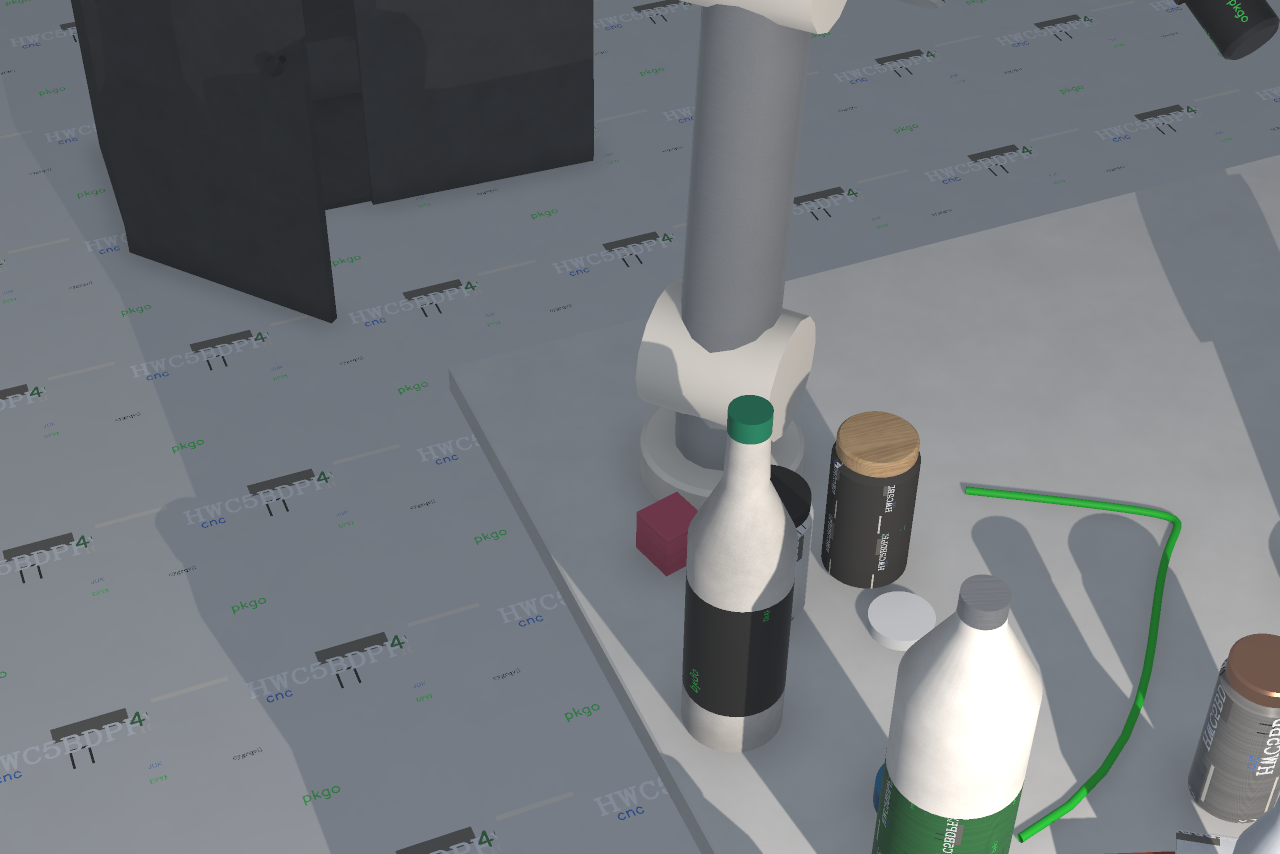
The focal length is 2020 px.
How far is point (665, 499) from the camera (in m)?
1.628
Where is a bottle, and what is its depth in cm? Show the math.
Location: (960, 732)
Opposite edges: (893, 708), (1034, 729)
Apparent size = √((1034 − 893)² + (729 − 708)²) = 143 px
Physical size ≈ 8.5 cm
Depth = focal length × physical size / apparent size = 2020 × 8.5 / 143 = 120.1 cm
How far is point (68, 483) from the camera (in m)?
2.643
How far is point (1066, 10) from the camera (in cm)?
358.1
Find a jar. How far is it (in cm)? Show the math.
Location: (871, 499)
Opposite edges: (863, 587), (880, 411)
Apparent size = √((880 − 863)² + (587 − 411)²) = 177 px
Physical size ≈ 14.5 cm
Depth = focal length × physical size / apparent size = 2020 × 14.5 / 177 = 165.5 cm
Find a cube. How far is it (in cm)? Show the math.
Location: (665, 532)
Opposite edges: (645, 555), (692, 506)
Apparent size = √((692 − 645)² + (555 − 506)²) = 68 px
Physical size ≈ 5.5 cm
Depth = focal length × physical size / apparent size = 2020 × 5.5 / 68 = 163.4 cm
